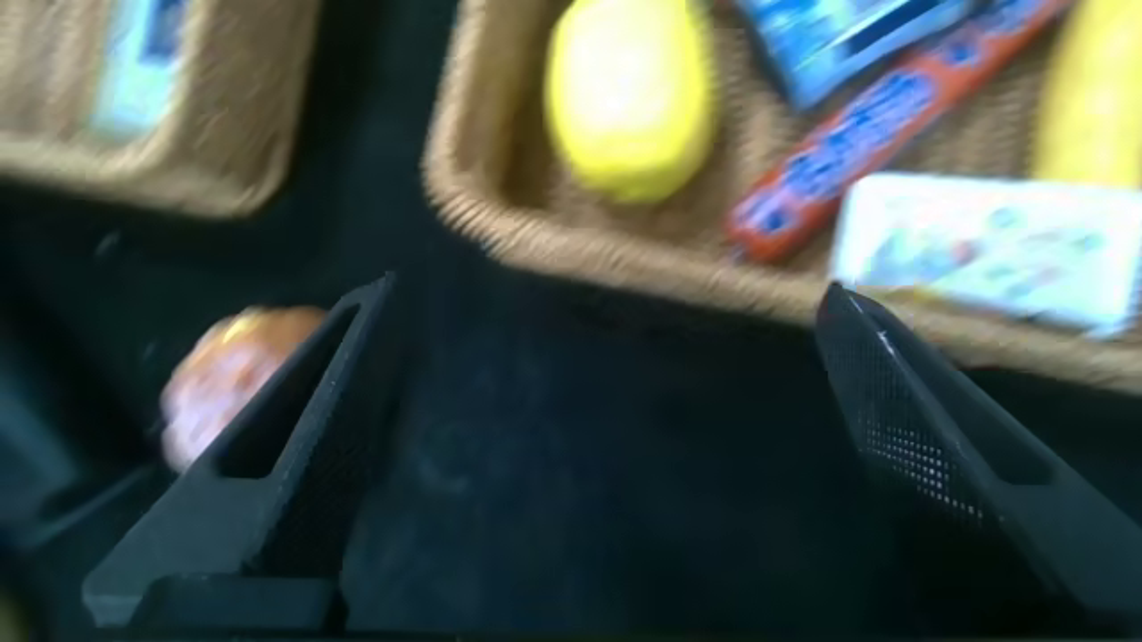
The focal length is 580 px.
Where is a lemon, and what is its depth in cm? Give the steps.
Position in the image: (628, 93)
Endpoints: (543, 102), (719, 102)
Size in the image = 719 - 543 = 176 px
True size ≈ 6.2 cm
Distance from the camera = focal length · true size / size in the image = 580 · 6.2 / 176 = 20.4 cm
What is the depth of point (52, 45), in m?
0.27
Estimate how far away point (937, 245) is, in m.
0.19
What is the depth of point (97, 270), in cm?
27.3
